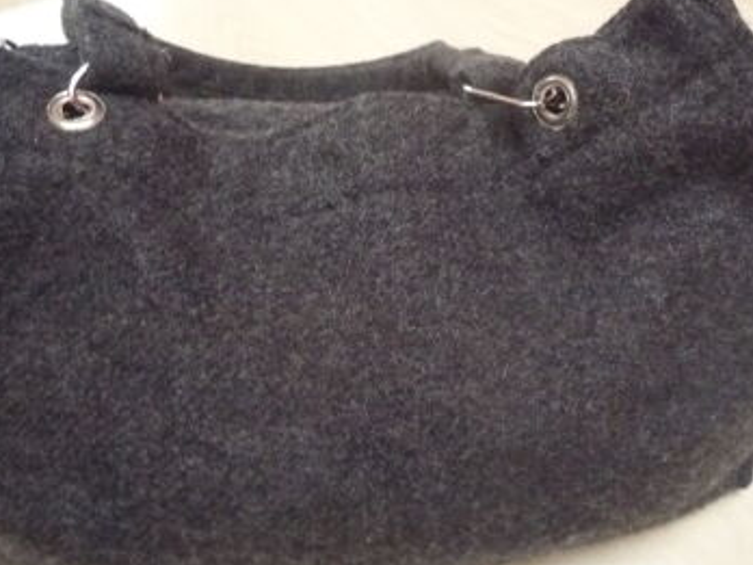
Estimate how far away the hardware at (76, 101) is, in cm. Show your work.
Edges: (89, 66), (46, 115)
Physical size ≈ 2.5 cm
Size in pixels = √((89 − 46)² + (115 − 66)²) = 65 px
Focal length ≈ 750 px
Distance = focal length × physical size / size in pixels = 750 × 2.5 / 65 = 28.8 cm
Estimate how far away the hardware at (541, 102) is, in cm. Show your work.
Edges: (466, 83), (568, 123)
Physical size ≈ 4.4 cm
Size in pixels = √((568 − 466)² + (123 − 83)²) = 110 px
Distance = focal length × physical size / size in pixels = 750 × 4.4 / 110 = 30.0 cm
